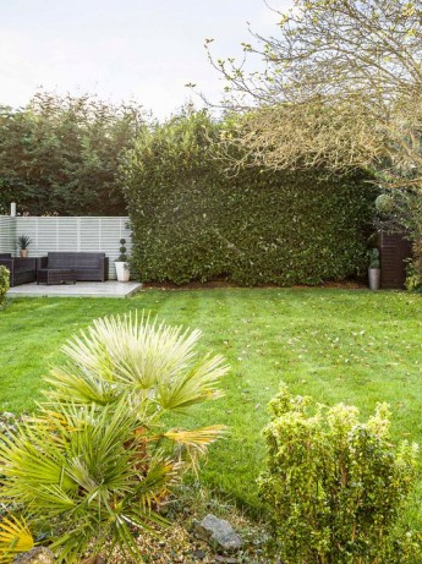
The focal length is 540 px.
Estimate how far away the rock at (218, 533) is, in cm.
235.0
